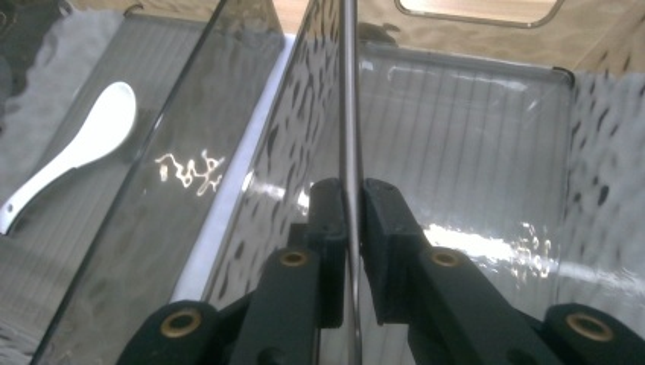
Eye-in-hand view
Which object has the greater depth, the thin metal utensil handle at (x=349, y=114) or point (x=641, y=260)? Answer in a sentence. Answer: Between the thin metal utensil handle at (x=349, y=114) and point (x=641, y=260), the one lying at greater depth is point (x=641, y=260).
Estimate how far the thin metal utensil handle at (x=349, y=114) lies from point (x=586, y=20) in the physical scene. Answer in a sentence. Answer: Point (x=586, y=20) and the thin metal utensil handle at (x=349, y=114) are 0.166 metres apart.
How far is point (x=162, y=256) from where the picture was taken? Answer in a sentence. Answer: The camera is separated from point (x=162, y=256) by 0.182 metres.
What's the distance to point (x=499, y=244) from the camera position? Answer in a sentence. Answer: Relative to the camera, point (x=499, y=244) sits at a depth of 0.183 metres.
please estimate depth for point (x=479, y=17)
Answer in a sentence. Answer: The z-distance from the camera to point (x=479, y=17) is 0.190 metres.
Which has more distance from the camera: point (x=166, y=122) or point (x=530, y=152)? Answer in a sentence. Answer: Of point (x=530, y=152) and point (x=166, y=122), the one with the larger depth is point (x=530, y=152).
